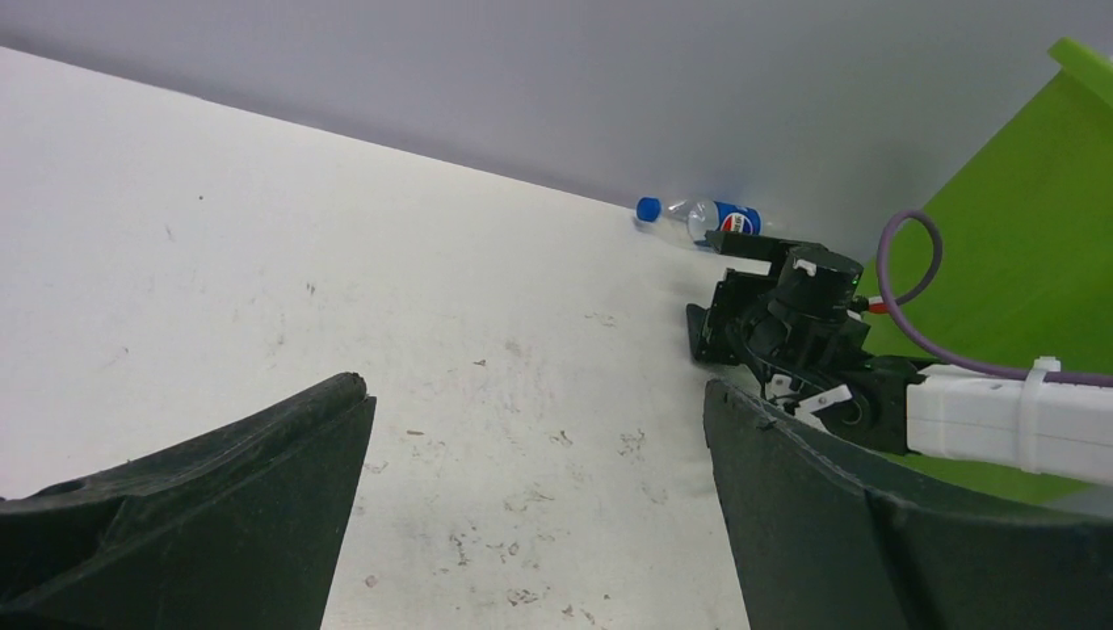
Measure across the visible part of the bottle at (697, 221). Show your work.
Real size ~ 6.1 cm
Endpoints: (697, 246), (698, 198)
Size in the image = sqrt((698 - 697)**2 + (246 - 198)**2) = 48 px
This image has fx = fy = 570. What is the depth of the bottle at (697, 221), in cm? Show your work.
Distance from the camera = focal length * real size / size in the image = 570 * 6.1 / 48 = 72.4 cm
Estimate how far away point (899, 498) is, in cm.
7.2
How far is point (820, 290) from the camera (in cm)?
43.1
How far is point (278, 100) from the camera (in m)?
0.585
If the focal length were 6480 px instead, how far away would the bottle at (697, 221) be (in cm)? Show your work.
Distance from the camera = focal length * real size / size in the image = 6480 * 6.1 / 48 = 823.5 cm
